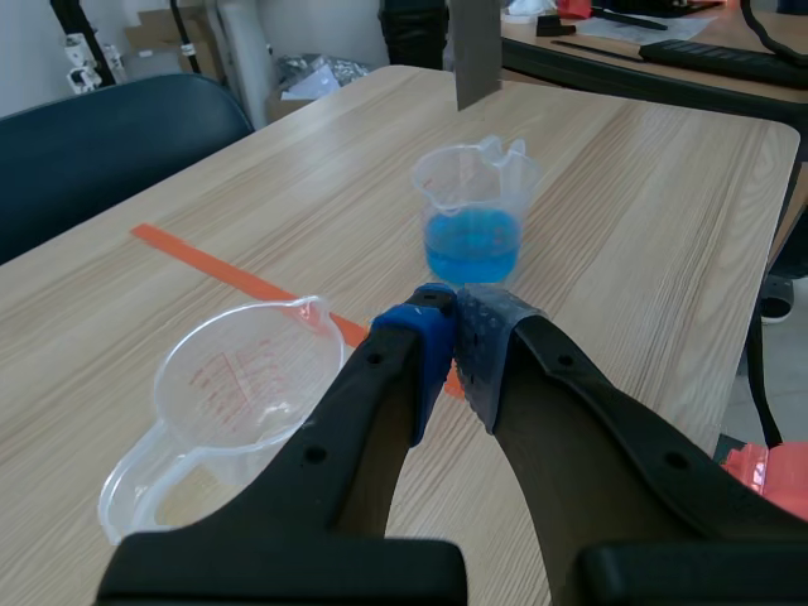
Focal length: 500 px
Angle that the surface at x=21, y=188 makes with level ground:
67 degrees
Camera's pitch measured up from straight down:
48 degrees
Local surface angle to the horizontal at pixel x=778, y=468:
44 degrees
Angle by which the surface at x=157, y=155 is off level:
59 degrees
